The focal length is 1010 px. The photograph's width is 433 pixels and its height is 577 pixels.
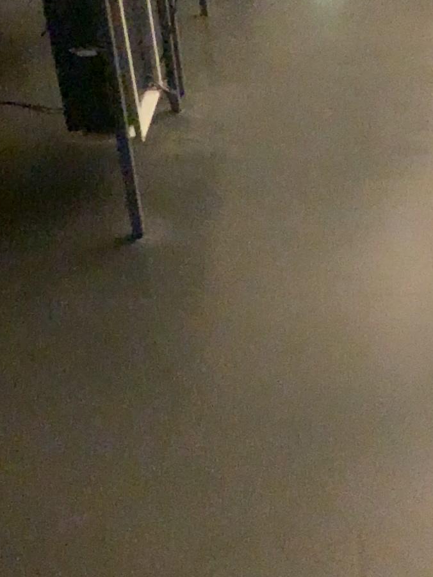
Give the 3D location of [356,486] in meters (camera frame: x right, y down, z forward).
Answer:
(0.25, 0.36, 1.85)

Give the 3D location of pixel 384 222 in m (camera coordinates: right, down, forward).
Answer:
(0.43, -0.17, 2.58)

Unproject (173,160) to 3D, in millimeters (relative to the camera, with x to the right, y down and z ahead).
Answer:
(-127, -383, 2989)

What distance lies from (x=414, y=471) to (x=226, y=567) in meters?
0.40

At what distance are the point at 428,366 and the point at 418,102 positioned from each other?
1.28 m

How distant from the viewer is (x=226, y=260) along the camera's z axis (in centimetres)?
251

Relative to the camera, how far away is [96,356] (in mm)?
2236

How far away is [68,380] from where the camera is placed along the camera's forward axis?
217cm

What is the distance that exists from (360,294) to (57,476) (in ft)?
2.70

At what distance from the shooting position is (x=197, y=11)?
13.0 ft

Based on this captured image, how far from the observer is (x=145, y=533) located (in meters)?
1.80

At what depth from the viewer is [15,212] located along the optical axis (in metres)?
2.82

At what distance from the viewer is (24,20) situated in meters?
4.07

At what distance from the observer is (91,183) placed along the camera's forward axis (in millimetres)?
2929

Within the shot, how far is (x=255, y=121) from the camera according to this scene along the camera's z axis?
313cm
